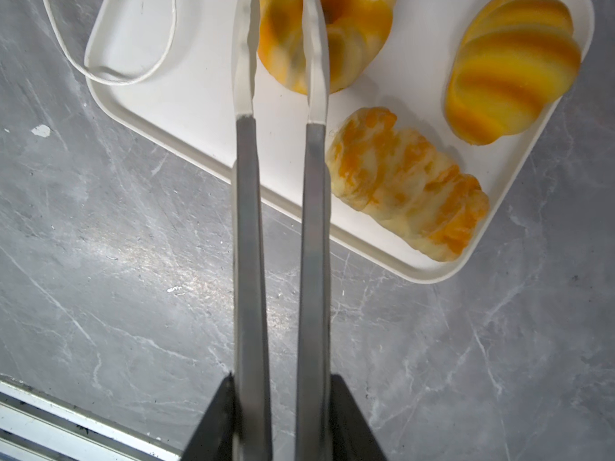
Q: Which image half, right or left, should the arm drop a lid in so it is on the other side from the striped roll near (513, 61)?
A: left
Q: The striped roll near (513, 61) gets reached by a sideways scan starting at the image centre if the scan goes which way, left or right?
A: right
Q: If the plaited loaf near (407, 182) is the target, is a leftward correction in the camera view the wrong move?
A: yes
